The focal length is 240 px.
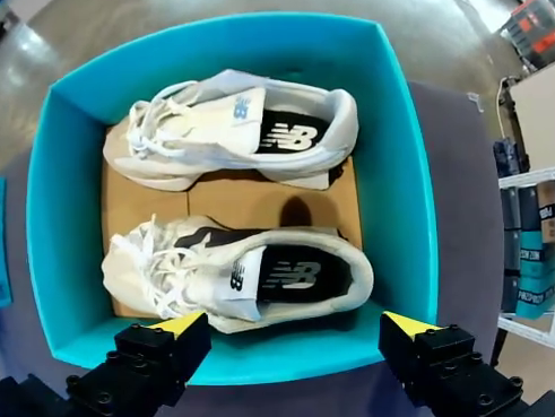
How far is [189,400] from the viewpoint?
25.4 cm

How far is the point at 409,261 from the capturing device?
17.5cm

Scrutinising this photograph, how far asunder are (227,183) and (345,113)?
16.6cm

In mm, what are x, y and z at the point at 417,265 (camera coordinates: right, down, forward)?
(112, 44, 163)

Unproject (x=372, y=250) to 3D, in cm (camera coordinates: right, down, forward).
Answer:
(10.7, 4.7, 25.2)

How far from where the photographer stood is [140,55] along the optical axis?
17.5 cm

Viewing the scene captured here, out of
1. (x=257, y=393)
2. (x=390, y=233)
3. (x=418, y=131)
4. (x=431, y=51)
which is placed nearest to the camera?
(x=418, y=131)

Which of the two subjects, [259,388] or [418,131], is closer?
[418,131]

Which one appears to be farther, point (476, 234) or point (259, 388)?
point (476, 234)

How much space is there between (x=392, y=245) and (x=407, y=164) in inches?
3.16

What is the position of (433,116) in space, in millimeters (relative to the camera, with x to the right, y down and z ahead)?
(250, -157, 308)

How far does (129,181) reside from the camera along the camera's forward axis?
27.8 centimetres

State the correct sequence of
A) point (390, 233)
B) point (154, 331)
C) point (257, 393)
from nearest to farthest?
1. point (154, 331)
2. point (390, 233)
3. point (257, 393)

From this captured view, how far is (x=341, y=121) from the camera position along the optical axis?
6.62 inches

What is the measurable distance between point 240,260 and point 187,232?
0.283 feet

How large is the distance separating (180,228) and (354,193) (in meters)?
0.21

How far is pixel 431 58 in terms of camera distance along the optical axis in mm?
1152

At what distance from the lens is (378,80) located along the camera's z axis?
190 mm

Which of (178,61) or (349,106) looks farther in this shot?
(178,61)

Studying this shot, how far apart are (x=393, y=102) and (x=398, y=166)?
0.189 ft

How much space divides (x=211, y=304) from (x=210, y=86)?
18.3 centimetres

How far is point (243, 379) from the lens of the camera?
13.3cm

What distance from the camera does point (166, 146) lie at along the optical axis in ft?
0.61
